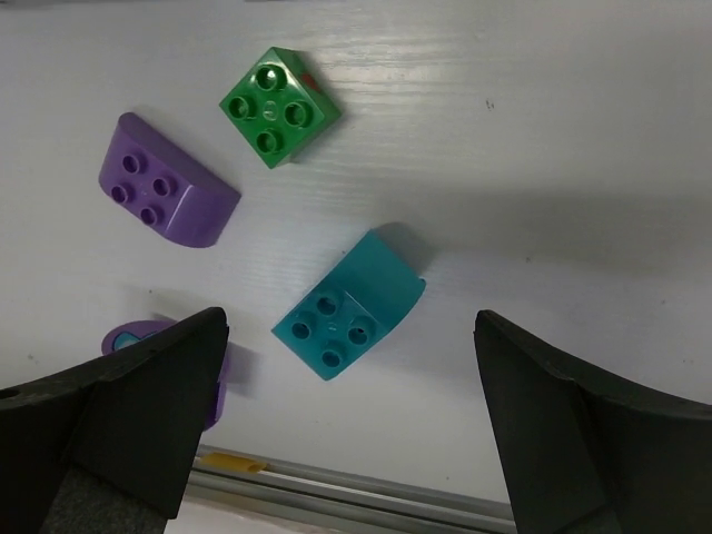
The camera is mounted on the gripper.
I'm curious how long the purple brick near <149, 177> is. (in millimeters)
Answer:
About 58 mm.
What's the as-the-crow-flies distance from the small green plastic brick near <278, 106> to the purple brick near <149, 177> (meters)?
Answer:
The distance is about 0.067 m.
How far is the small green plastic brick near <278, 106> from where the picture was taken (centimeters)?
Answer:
Its depth is about 15.9 cm.
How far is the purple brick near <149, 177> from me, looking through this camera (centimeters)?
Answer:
Depth: 18.3 cm.
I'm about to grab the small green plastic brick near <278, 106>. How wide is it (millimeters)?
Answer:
It measures about 34 mm.
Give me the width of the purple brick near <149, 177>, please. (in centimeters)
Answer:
It's about 3.5 cm across.
